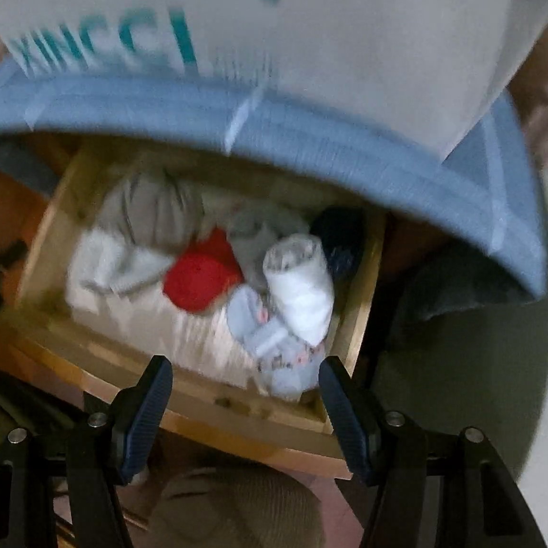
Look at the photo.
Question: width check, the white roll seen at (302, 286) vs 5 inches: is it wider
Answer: no

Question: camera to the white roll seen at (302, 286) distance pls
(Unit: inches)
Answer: 10.3 inches, roughly.

